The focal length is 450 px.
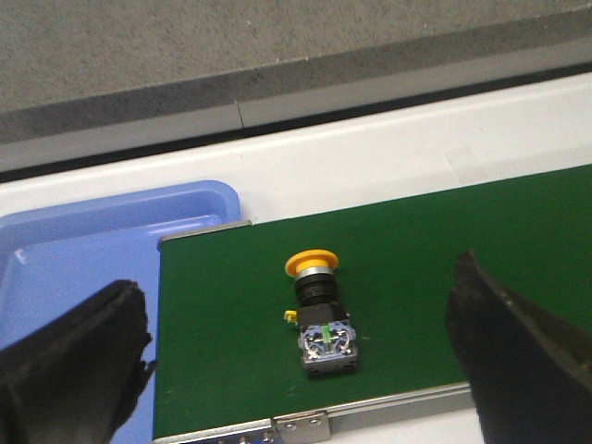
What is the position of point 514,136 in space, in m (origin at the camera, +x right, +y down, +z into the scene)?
(0.238, -0.071, 0.499)

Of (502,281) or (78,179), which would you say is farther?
(78,179)

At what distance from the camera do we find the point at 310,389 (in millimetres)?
293

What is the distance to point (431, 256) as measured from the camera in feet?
1.124

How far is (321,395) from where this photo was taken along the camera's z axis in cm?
29.1

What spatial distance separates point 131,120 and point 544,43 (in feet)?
1.501

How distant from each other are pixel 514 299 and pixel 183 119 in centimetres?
46.2

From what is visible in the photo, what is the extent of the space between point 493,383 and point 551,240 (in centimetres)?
29.3

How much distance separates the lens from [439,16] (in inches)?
19.56

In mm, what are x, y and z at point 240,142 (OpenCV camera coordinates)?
(-67, -69, 536)

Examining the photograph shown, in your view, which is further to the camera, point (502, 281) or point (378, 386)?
point (502, 281)

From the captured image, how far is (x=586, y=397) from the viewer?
6.3 centimetres

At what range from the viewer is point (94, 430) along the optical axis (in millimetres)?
87

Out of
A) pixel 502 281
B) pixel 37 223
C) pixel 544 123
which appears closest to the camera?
pixel 502 281

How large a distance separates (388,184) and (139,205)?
25.3 centimetres

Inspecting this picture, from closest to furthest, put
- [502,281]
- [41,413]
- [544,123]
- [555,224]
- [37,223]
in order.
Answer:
[41,413] < [502,281] < [555,224] < [37,223] < [544,123]

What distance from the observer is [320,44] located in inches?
18.80

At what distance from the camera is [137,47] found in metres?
0.502

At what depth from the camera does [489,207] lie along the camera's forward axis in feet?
1.195

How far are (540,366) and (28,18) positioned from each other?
2.161 feet

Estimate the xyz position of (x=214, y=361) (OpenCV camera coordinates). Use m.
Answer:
(-0.056, 0.109, 0.311)

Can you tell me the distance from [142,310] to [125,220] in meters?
0.378

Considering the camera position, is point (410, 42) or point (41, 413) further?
point (410, 42)
